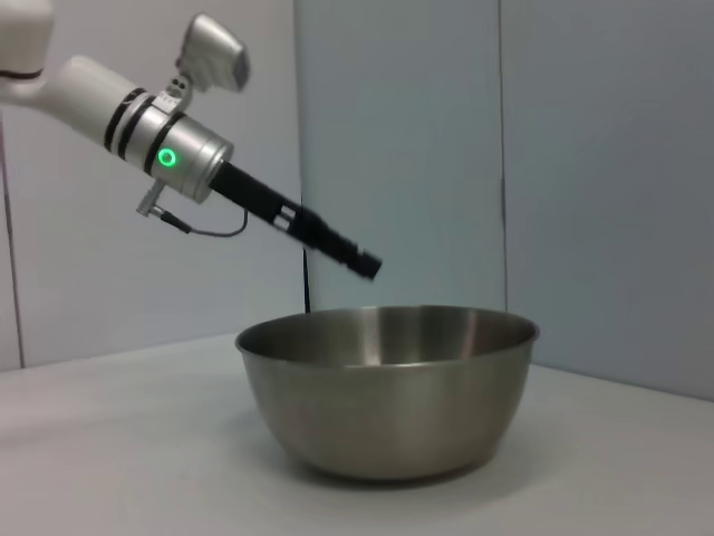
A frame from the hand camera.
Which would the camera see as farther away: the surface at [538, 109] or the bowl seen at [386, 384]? The surface at [538, 109], by depth.
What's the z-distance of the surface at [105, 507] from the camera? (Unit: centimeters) I'd say 42.3 cm.
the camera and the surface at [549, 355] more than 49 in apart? No.
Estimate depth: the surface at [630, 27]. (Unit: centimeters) 59.6 cm or so.
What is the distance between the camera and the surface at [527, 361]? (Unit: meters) The camera is 0.446 m from the surface at [527, 361].
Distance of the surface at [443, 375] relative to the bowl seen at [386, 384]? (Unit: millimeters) I'd say 34 mm.
